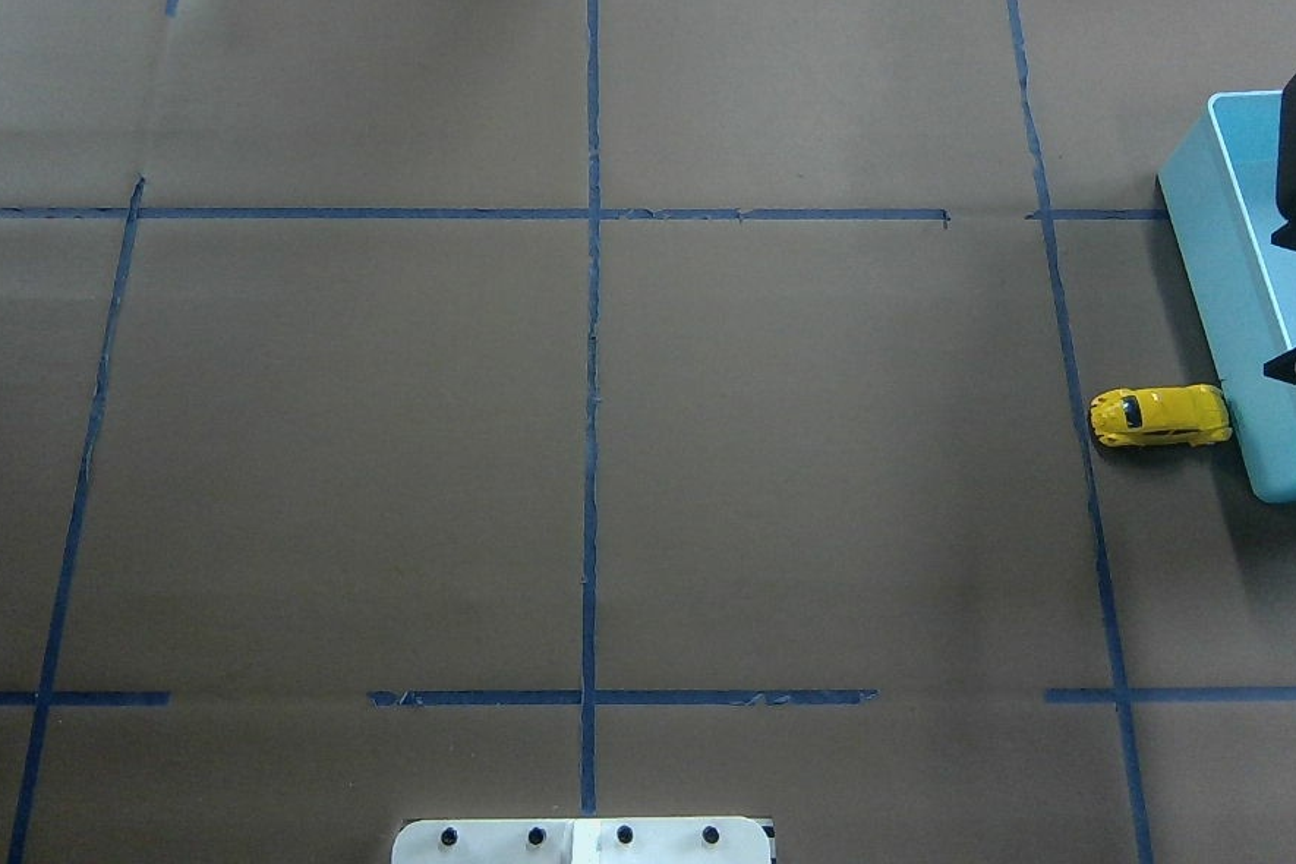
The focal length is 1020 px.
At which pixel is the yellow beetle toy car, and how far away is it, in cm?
(1186, 413), 79.8 cm
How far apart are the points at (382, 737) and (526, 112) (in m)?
0.539
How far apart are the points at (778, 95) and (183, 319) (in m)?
0.559
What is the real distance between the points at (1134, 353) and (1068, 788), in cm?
35.1
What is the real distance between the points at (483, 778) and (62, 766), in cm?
30.3
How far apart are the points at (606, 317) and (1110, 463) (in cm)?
42.4
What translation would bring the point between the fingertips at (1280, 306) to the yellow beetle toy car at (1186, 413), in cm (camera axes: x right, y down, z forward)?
3.5, 7.9, 16.6
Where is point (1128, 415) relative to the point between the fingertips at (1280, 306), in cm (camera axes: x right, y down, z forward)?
-1.1, 8.0, 16.7
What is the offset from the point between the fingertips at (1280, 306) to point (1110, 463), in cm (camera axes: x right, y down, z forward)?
-1.3, 12.0, 19.1
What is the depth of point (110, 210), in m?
0.897
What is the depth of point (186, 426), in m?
0.825
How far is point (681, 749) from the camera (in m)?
0.742
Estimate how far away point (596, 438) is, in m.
0.826
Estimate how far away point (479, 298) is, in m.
0.871
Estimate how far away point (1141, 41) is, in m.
0.970
